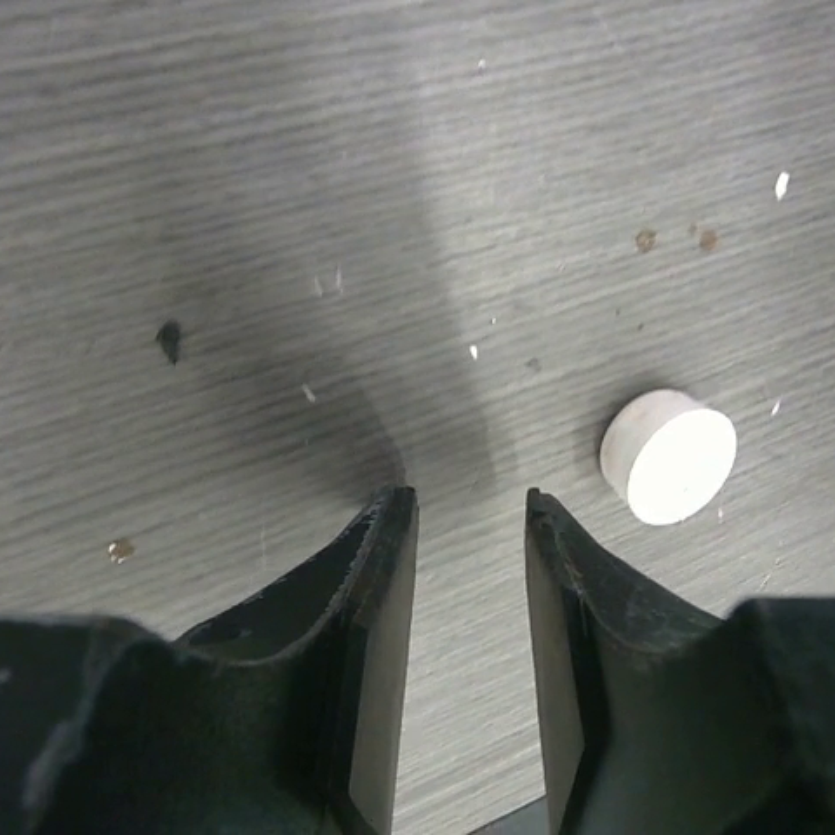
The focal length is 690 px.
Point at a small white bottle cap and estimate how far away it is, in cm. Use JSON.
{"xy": [668, 447], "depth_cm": 15.9}
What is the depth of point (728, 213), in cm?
15.1
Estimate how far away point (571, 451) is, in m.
0.166
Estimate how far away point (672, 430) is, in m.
0.157
